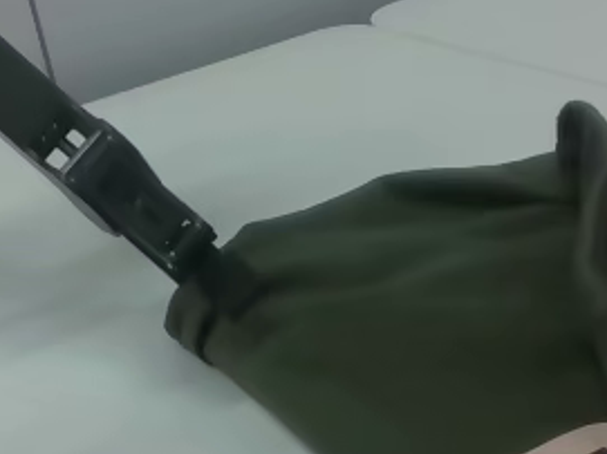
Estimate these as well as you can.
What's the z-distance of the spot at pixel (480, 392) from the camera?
44.3 centimeters
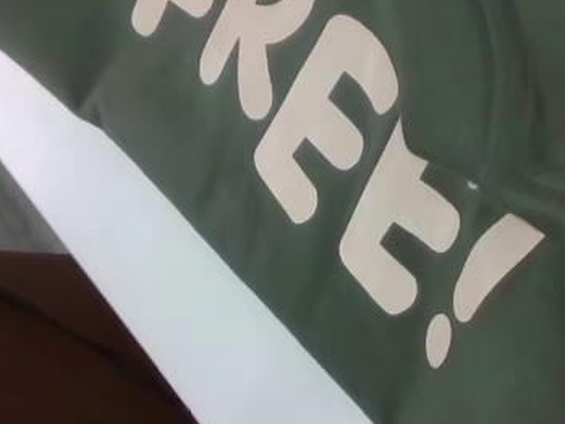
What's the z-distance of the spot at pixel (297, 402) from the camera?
27.9 centimeters
